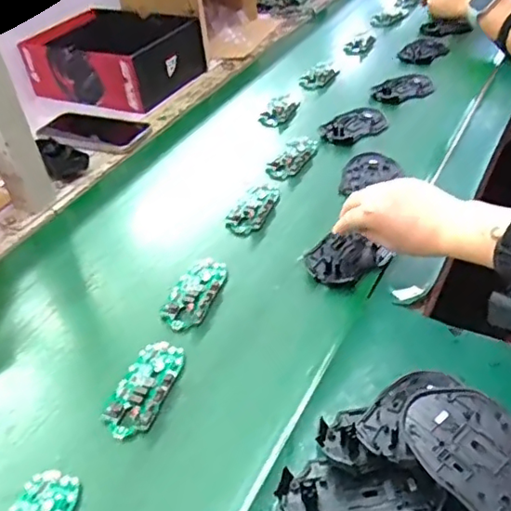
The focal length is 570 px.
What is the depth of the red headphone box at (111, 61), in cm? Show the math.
Edges: (18, 50), (206, 69)
True size: about 31.8 cm
Apparent size = sqrt((206 - 18)^2 + (69 - 50)^2) = 189 px
Distance = focal length * true size / apparent size = 570 * 31.8 / 189 = 95.9 cm
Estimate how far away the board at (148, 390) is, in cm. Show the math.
Edges: (169, 342), (115, 439)
True size: about 9.6 cm
Apparent size = sqrt((169 - 115)^2 + (439 - 342)^2) = 111 px
Distance = focal length * true size / apparent size = 570 * 9.6 / 111 = 49.3 cm
